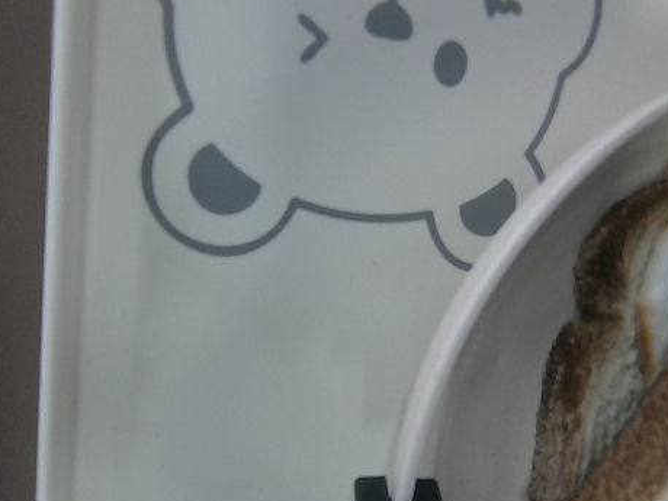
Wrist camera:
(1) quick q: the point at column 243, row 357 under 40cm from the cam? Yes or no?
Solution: Yes
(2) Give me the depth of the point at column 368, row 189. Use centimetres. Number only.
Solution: 16.8
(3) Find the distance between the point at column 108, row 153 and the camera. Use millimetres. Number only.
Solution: 148
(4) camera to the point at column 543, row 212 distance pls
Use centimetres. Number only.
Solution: 15.8
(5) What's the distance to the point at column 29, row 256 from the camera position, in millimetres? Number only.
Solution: 148
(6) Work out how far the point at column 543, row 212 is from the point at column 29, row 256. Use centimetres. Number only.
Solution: 11.7
